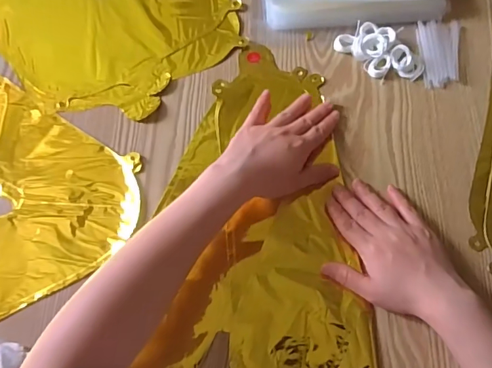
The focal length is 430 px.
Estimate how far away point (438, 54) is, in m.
0.486
